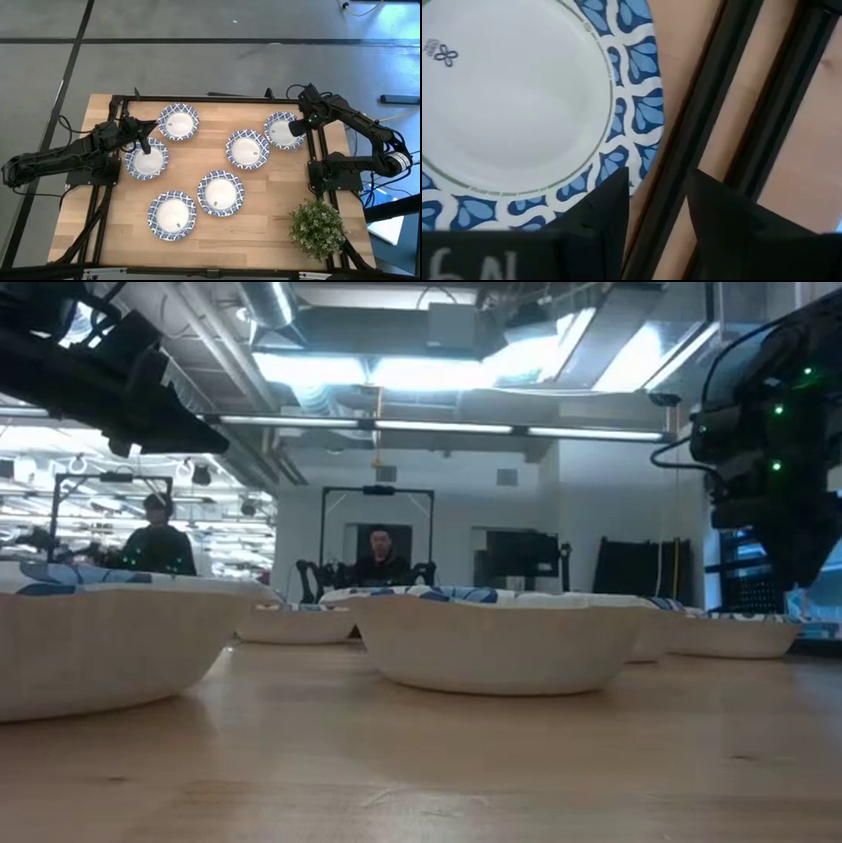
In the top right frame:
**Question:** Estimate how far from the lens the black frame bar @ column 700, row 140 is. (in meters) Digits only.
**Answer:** 0.174

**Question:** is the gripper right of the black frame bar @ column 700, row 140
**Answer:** No.

